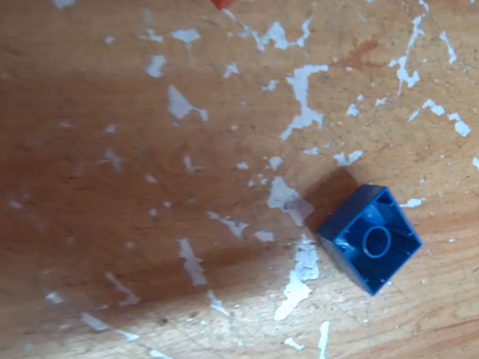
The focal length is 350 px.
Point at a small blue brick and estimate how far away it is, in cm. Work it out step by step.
Position in the image: (370, 240)
Endpoints: (341, 206), (402, 266)
Span in pixels = sqrt((402 - 341)^2 + (266 - 206)^2) = 86 px
Real span: about 3.6 cm
Depth = focal length * real span / span in pixels = 350 * 3.6 / 86 = 14.7 cm
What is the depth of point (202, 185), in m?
0.14
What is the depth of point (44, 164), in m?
0.12
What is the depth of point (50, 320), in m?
0.13
